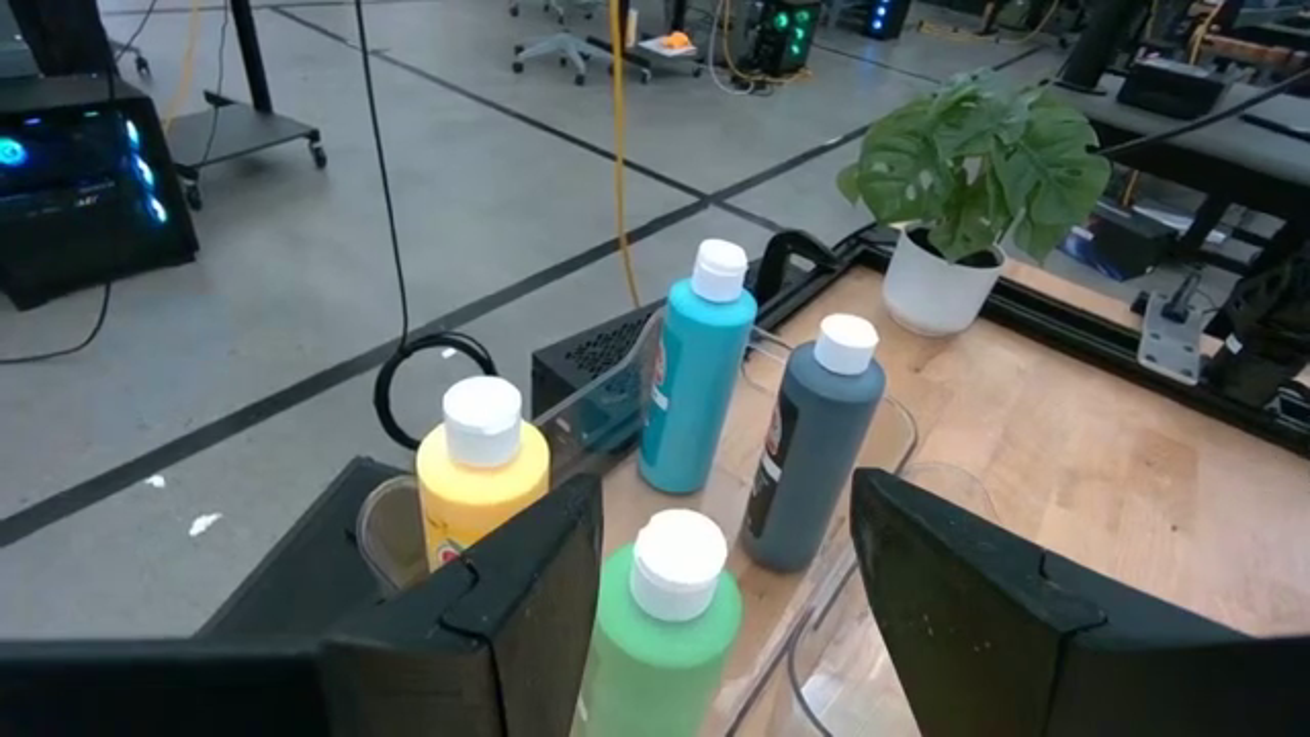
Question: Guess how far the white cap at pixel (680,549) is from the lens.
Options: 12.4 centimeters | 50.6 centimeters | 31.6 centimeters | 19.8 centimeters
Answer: 19.8 centimeters

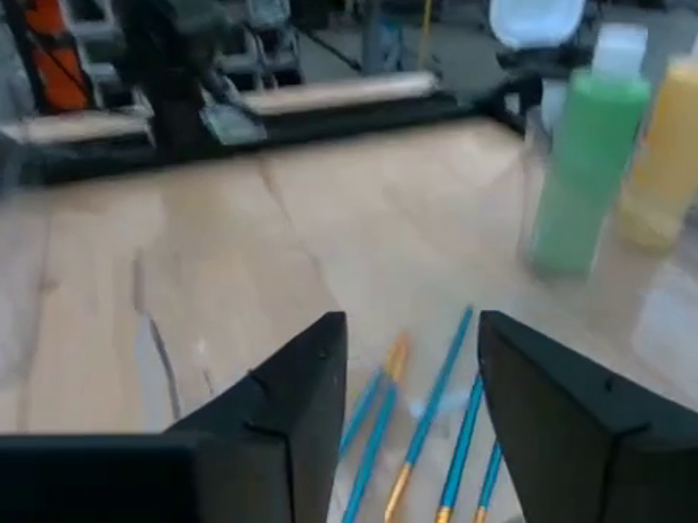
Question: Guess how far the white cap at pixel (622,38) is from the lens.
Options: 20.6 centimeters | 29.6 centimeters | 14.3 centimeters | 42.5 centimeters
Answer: 29.6 centimeters

